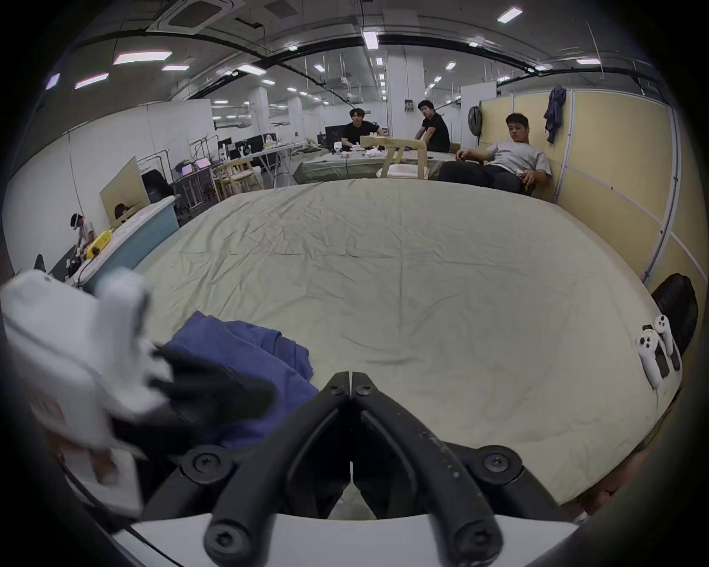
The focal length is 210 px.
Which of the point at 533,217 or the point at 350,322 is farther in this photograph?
the point at 533,217

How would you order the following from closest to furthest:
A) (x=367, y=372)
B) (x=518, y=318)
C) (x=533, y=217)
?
(x=367, y=372) < (x=518, y=318) < (x=533, y=217)

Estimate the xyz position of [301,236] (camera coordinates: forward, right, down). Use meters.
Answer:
(0.523, -0.138, -0.124)

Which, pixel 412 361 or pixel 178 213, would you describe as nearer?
pixel 412 361

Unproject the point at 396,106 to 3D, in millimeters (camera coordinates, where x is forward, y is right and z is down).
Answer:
(4480, 1193, -5053)

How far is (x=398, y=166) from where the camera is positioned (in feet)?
4.752

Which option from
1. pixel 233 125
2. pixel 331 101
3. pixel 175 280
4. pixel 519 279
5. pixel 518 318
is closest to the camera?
pixel 518 318

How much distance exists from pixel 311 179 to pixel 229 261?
174.6 cm

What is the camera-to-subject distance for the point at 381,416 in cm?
6.3

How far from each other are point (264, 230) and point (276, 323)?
386 mm

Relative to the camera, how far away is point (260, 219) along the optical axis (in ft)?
2.165

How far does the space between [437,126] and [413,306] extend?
310.3 cm

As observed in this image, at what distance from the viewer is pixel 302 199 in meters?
0.783

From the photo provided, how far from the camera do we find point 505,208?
0.636 m

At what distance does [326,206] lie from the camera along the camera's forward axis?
0.688 metres

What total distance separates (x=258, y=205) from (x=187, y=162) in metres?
4.061

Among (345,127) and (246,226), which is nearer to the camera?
(246,226)

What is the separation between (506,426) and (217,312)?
469 millimetres

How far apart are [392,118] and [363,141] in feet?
17.333

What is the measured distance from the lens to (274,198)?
855 mm

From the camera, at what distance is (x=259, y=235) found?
55.9cm

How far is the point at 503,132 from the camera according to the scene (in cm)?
159.0

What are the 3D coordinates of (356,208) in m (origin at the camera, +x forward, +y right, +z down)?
(0.649, 0.005, -0.246)
